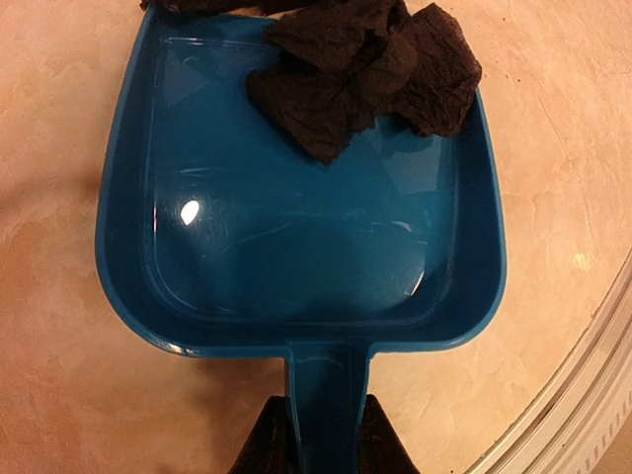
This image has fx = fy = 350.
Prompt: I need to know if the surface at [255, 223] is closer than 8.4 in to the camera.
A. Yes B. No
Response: A. Yes

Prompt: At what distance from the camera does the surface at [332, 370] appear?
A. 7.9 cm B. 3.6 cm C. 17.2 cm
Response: A. 7.9 cm

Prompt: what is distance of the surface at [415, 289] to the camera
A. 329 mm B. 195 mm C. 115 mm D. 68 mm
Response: C. 115 mm

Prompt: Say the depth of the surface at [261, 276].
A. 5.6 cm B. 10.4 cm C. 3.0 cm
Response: B. 10.4 cm

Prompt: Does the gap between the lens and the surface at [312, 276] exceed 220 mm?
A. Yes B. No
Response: B. No

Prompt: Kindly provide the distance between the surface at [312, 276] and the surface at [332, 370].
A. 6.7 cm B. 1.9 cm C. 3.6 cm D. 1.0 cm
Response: C. 3.6 cm

